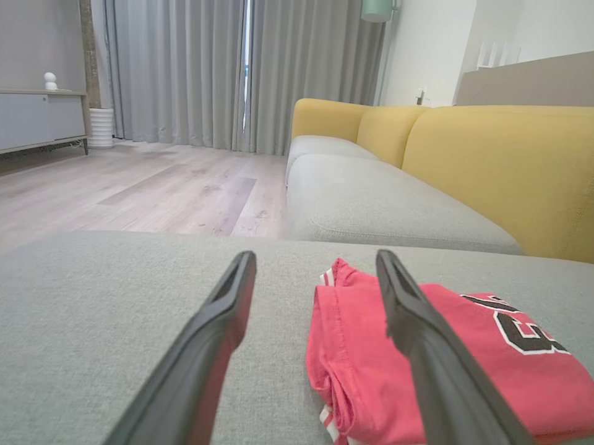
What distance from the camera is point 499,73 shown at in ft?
4.494

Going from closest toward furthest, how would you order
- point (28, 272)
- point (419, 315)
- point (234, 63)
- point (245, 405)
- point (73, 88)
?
point (419, 315), point (245, 405), point (28, 272), point (73, 88), point (234, 63)

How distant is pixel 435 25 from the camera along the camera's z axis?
206.5 centimetres

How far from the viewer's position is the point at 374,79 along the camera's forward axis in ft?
11.275

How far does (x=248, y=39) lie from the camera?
3312 mm

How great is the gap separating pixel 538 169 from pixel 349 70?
10.168 feet

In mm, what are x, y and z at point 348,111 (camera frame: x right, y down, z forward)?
(456, -986, 2694)

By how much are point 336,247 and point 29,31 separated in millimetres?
3111

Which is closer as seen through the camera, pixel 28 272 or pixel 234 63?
pixel 28 272

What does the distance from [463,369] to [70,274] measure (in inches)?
15.75

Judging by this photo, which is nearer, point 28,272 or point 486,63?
point 28,272

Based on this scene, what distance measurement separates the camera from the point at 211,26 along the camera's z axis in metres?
3.269

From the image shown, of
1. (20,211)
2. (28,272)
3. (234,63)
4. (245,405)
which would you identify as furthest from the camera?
(234,63)

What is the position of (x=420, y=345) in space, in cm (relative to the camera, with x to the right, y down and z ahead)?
(2.9, 2.9, 6.9)

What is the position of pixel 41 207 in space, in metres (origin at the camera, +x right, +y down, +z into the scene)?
(-1.215, -0.072, 1.471)

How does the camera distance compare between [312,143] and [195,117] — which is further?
[195,117]

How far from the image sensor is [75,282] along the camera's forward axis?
32.4cm

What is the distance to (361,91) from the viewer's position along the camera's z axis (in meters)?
3.478

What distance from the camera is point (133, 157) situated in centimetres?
274.2

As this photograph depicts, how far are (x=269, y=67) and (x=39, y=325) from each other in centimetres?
361.9

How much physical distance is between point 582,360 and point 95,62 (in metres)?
3.656

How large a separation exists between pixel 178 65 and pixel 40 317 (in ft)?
12.315

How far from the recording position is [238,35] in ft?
10.816
